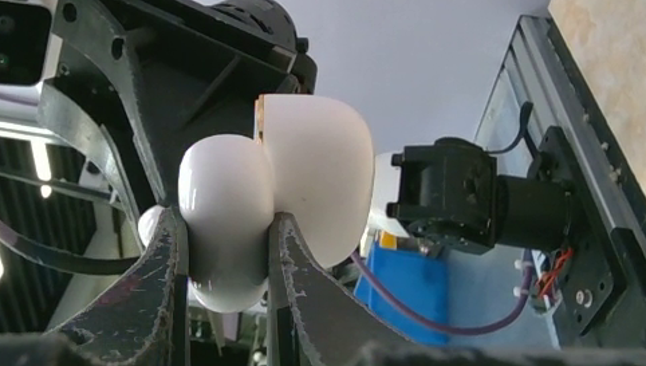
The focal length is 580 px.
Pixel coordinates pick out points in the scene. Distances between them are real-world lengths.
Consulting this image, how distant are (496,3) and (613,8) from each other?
0.228 m

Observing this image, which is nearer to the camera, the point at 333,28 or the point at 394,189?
the point at 394,189

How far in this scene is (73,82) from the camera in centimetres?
23.9

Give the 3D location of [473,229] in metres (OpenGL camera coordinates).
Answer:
(0.122, -0.038, -0.500)

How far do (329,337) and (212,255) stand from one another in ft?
0.190

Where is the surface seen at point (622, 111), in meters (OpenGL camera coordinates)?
(0.234, 0.057, -0.483)

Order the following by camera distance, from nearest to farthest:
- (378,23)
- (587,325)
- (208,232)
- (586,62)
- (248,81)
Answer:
(208,232) → (248,81) → (587,325) → (586,62) → (378,23)

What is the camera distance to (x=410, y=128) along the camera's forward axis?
86.7 centimetres

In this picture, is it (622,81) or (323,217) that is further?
(622,81)

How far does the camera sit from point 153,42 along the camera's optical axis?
214 mm

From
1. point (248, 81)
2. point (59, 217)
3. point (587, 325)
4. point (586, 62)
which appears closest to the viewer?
point (248, 81)

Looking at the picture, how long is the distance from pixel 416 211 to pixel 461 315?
0.383m

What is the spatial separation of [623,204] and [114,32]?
0.436m

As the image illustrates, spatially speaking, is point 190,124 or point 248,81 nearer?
point 190,124

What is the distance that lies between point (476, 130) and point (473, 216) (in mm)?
390

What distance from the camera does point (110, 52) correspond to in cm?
20.5

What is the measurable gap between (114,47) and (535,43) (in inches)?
23.14

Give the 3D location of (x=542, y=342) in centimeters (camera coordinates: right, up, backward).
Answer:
(19.8, -14.5, -56.8)

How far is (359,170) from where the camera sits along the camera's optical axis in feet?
0.471

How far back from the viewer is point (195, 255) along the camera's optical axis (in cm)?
10.8

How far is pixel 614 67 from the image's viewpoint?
19.80 inches

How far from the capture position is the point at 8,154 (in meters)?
3.420

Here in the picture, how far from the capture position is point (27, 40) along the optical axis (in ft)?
0.810
